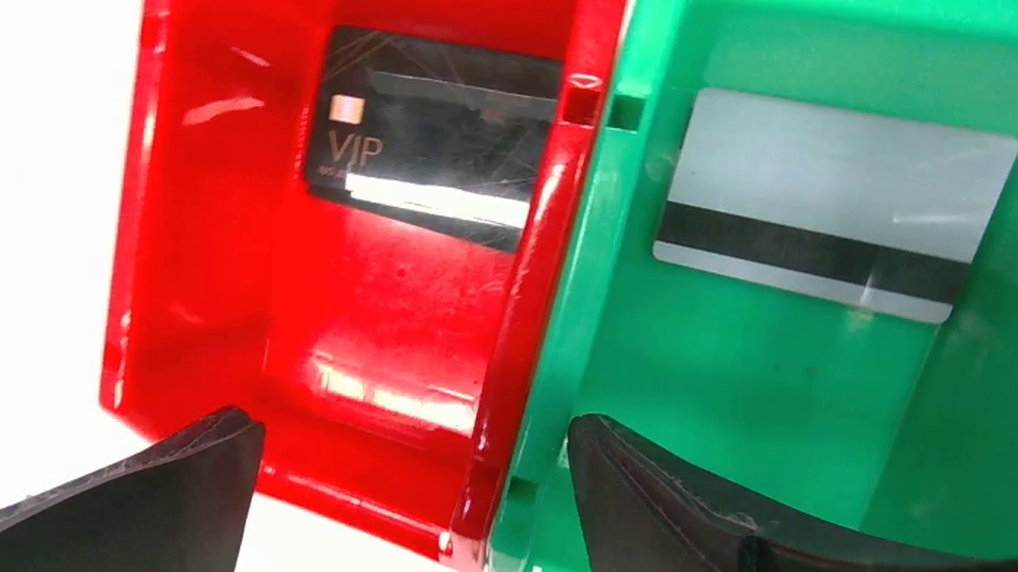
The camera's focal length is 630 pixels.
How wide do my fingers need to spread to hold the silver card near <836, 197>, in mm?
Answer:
55 millimeters.
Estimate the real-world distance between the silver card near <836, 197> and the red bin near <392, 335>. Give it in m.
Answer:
0.147 meters.
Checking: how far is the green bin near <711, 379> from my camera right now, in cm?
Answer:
20.6 centimeters.
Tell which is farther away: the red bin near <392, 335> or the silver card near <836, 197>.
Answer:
The red bin.
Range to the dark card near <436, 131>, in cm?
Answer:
21.2 centimeters.
